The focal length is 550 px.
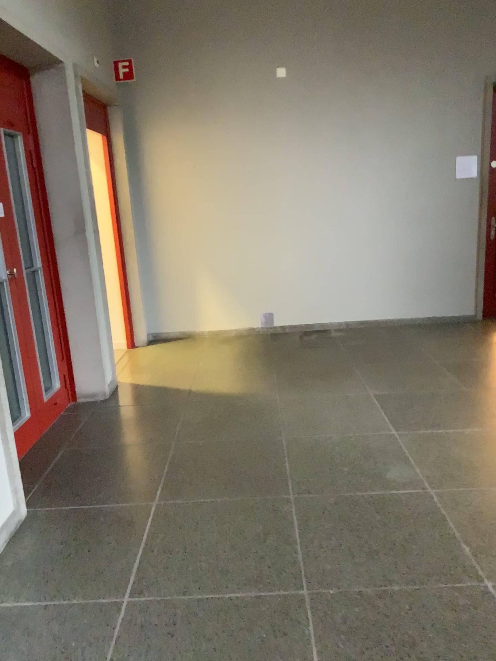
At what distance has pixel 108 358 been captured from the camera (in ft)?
14.1

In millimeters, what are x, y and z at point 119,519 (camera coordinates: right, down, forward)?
(-610, 933, 2602)

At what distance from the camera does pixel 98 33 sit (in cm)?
468

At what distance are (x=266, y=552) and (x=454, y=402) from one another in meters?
1.99

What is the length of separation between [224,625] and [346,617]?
43cm

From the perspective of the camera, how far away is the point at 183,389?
4262mm

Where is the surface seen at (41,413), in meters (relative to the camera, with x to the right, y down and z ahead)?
(-1.36, 0.59, 3.61)

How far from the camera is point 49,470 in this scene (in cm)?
311

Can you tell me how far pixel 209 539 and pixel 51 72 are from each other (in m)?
3.13

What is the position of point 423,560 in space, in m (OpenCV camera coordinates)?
(0.71, 0.95, 2.20)

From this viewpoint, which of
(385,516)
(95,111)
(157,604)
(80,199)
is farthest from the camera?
(95,111)

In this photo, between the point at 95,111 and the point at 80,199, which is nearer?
the point at 80,199

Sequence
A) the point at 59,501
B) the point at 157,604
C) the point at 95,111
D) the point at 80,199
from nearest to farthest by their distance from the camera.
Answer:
the point at 157,604
the point at 59,501
the point at 80,199
the point at 95,111

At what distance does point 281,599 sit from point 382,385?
93.3 inches

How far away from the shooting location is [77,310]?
13.4 ft

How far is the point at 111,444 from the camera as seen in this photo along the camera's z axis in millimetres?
3404

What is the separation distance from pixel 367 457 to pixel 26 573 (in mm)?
1800

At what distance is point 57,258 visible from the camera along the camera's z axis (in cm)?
394

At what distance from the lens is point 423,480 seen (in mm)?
2779

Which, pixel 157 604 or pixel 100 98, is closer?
pixel 157 604

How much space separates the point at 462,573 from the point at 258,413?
1.85 metres

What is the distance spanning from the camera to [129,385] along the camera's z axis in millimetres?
4430

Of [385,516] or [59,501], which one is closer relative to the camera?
[385,516]
